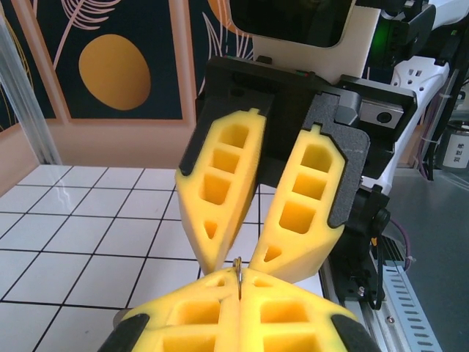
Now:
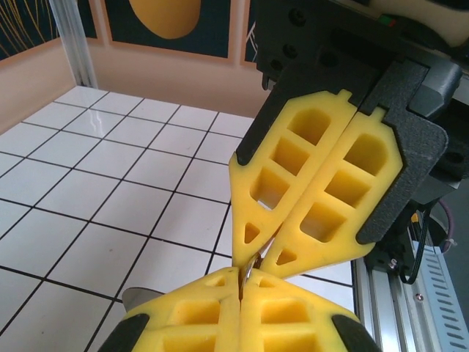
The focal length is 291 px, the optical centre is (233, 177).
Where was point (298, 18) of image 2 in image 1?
moved
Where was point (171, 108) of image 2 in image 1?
[136, 173]
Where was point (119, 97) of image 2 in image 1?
[84, 170]
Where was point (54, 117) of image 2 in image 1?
[19, 201]
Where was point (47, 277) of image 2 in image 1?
out of view
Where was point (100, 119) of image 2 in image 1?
[68, 193]
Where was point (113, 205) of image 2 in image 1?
[87, 283]
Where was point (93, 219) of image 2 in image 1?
[67, 301]
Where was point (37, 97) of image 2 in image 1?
[0, 183]
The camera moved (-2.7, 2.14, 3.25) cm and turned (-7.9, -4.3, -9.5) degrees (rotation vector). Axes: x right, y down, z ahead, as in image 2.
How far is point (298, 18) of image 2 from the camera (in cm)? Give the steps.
Match in image 1: it moved, so can't triangulate
Depth: about 10.1 cm
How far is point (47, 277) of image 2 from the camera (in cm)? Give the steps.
Match in image 1: out of view, so can't triangulate
Depth: about 37.6 cm
